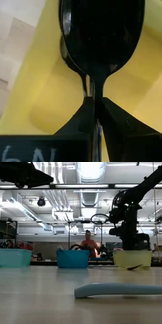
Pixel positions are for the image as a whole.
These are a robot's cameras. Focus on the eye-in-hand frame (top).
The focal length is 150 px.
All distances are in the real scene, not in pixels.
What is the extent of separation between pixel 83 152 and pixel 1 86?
18.1 cm

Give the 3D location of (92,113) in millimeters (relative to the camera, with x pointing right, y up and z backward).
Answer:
(6, -17, -77)

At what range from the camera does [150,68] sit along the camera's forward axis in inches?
6.11

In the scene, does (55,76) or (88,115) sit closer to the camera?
(88,115)

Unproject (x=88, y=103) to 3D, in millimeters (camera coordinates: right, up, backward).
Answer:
(5, -14, -92)

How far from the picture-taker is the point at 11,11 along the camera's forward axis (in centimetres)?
15.8

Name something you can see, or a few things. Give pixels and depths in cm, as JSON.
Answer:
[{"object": "dark spoon", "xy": [98, 40], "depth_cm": 8.3}]

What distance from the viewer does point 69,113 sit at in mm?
187

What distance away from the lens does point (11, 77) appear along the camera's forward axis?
18.2cm

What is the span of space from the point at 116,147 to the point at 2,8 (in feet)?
0.57

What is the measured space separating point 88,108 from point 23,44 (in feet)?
0.40

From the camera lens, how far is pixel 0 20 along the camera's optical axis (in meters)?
0.16

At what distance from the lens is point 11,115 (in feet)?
0.66

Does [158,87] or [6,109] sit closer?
[158,87]

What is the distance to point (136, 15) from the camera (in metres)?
0.08

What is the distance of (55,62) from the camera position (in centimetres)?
16.9

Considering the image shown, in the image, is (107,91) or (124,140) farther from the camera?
(107,91)

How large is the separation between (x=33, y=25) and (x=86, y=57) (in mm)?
102
